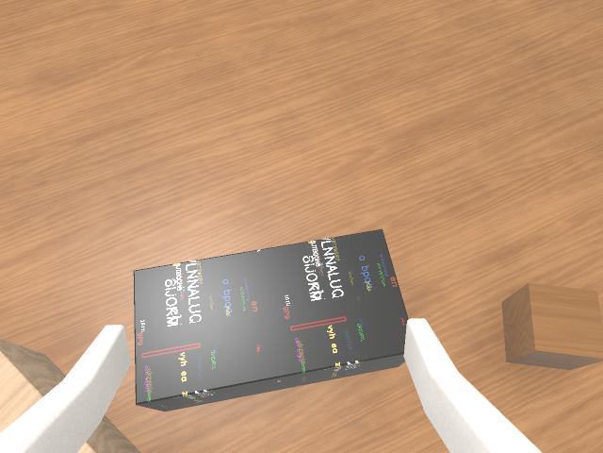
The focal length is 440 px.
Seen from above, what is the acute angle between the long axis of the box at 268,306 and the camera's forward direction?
Roughly 80°.
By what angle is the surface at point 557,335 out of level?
Roughly 0°.
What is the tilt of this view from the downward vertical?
Roughly 26°.
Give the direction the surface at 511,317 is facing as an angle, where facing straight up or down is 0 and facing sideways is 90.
Roughly 90°.
